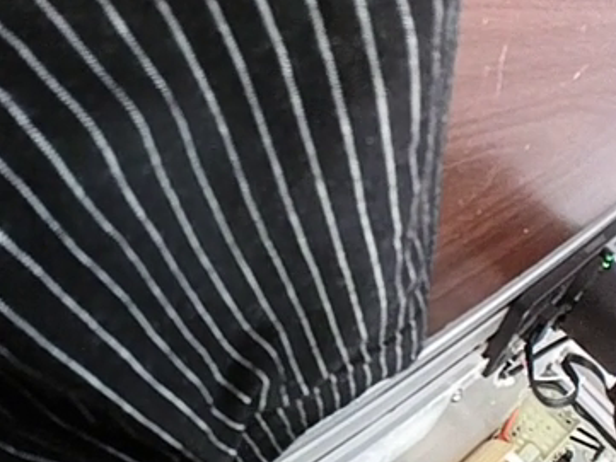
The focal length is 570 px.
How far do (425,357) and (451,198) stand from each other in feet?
0.353

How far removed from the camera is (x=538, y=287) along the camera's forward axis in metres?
0.311

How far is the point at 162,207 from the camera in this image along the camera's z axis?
65 mm

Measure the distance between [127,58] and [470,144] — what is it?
0.389ft

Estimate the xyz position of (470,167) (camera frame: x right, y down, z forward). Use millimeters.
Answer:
(47, -19, 163)

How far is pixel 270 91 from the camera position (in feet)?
0.213

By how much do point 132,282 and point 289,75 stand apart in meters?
0.031

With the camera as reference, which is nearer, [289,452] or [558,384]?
[289,452]

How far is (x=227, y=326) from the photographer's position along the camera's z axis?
0.272ft

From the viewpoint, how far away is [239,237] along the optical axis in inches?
3.00

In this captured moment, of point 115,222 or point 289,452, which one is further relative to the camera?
point 289,452

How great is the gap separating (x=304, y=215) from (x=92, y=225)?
0.100ft

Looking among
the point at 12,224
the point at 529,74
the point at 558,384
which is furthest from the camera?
the point at 558,384

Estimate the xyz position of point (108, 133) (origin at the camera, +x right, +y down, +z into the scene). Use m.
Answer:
(-0.020, -0.010, 0.056)

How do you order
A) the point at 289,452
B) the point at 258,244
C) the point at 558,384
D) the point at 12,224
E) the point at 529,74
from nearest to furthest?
the point at 12,224, the point at 258,244, the point at 529,74, the point at 289,452, the point at 558,384

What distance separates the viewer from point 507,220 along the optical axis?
21.5 cm

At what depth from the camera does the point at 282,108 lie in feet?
0.220

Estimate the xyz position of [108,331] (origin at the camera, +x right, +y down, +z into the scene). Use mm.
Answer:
(-25, 12, 67)

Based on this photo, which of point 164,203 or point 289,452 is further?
point 289,452

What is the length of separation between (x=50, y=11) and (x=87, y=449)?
58 millimetres

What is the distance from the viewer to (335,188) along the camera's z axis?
0.080 m

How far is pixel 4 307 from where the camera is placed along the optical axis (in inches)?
2.22

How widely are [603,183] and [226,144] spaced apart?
292 mm
